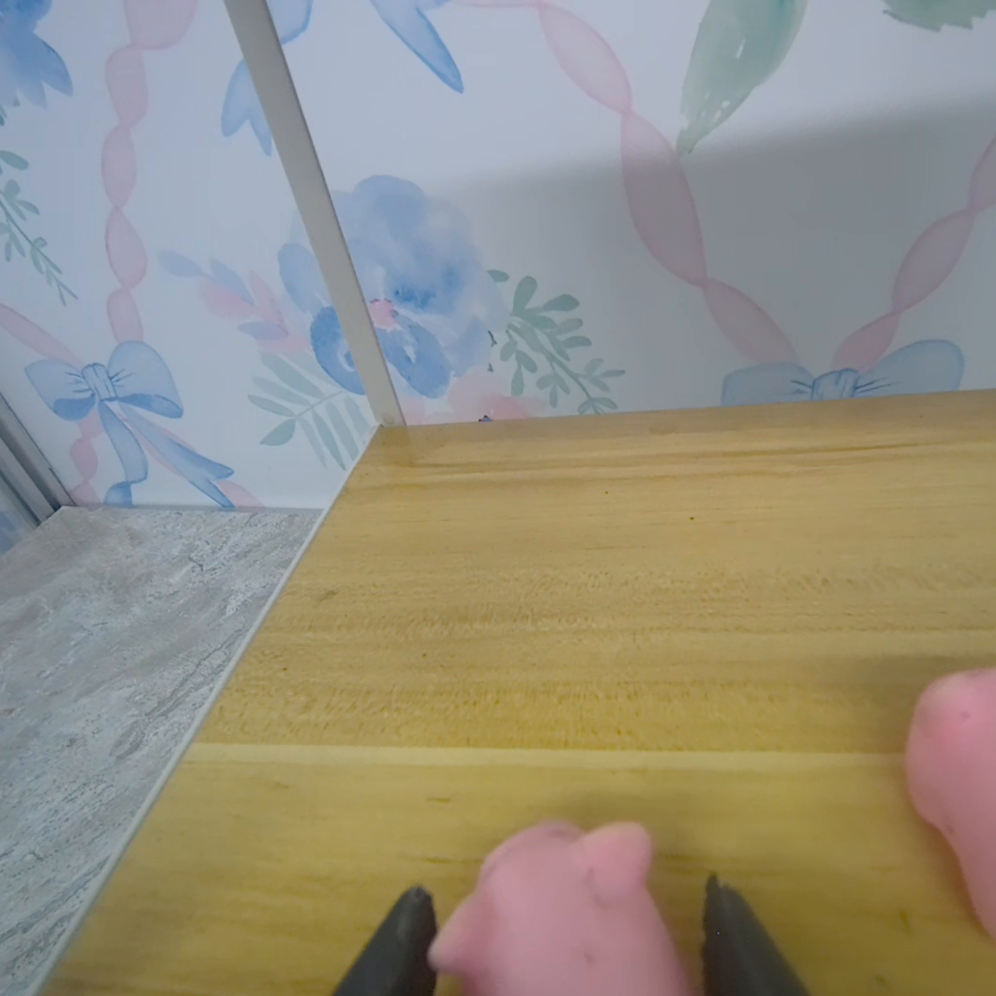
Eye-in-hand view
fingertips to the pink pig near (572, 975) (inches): 0.6
